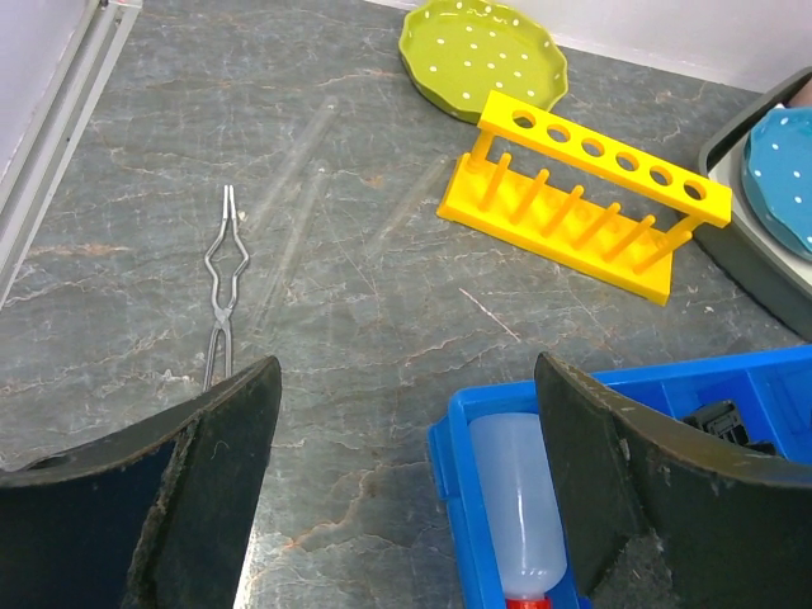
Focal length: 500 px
- Quick one: left or right to line the gripper up with the bottle?
- right
- Which way in the image, up or down, should the robot move the bottle to put it at the yellow rack @ (x=517, y=208)?
- up
- As seen in the picture, which way should the gripper move horizontally to make room between itself and the yellow rack @ (x=517, y=208)?
- left
